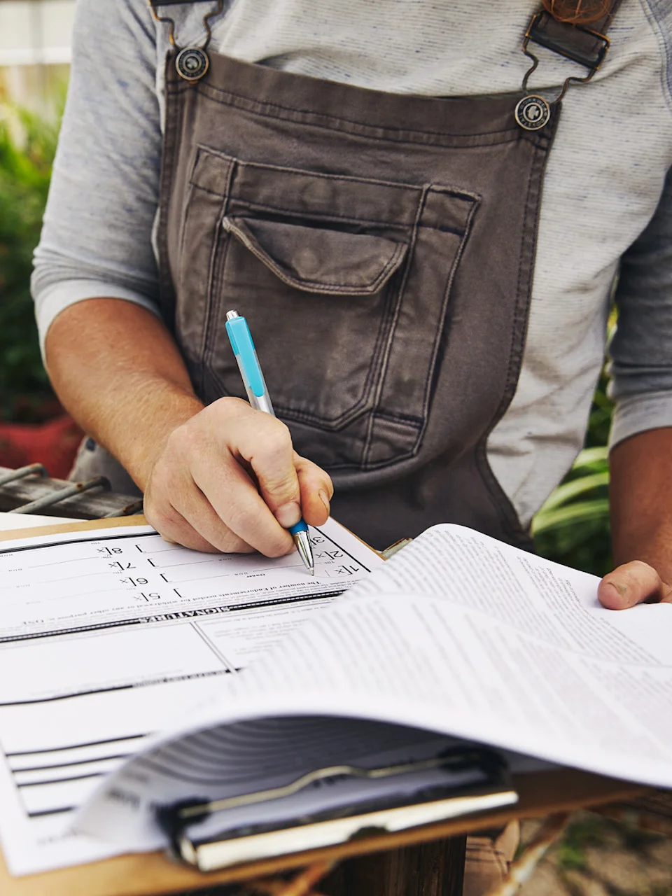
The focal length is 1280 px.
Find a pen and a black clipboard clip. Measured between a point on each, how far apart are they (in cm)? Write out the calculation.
Pen: at (262, 404), depth ≈ 63.9 cm
Black clipboard clip: at (339, 819), depth ≈ 42.6 cm
Gap across the image ≈ 15.0 cm
Depth gap = 63.9 - 42.6 = 21.3 cm
Straight-line distance = √(gap across the image² + depth gap²) = √(15.0² + 21.3²) = 26.1 cm
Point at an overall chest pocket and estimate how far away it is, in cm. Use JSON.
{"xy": [322, 297], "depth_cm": 73.6}
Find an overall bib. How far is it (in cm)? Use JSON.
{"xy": [359, 278], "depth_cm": 72.1}
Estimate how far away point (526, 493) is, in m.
0.812
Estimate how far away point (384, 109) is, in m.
0.717
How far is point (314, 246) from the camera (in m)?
0.729
